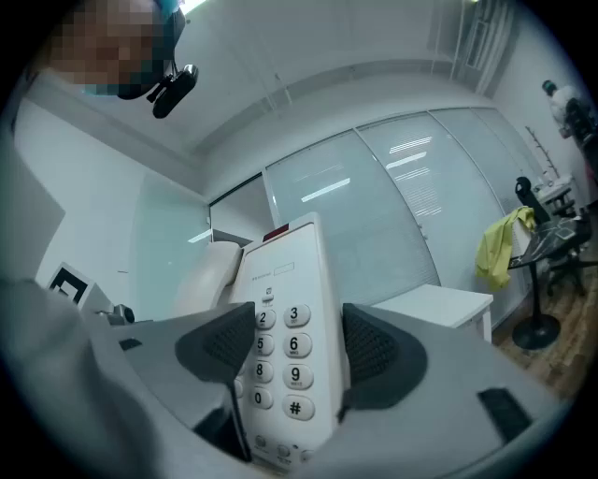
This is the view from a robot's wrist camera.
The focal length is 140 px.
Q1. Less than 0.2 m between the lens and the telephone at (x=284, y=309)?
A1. yes

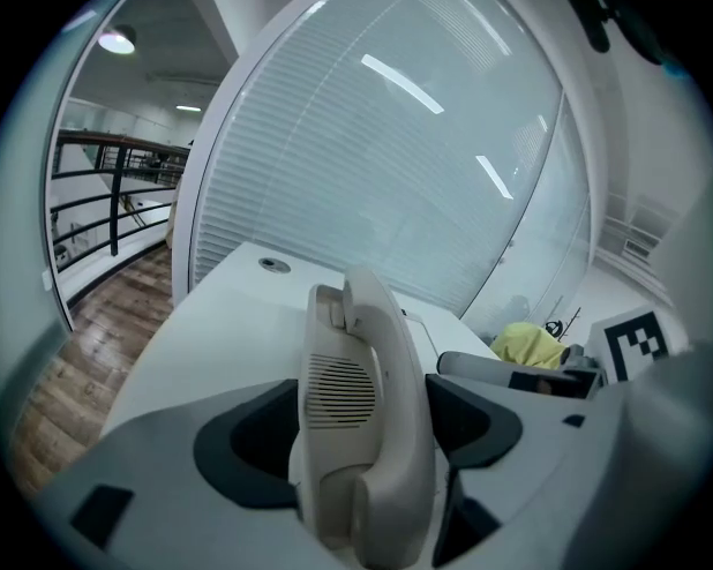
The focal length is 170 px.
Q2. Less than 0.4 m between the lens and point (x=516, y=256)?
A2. no

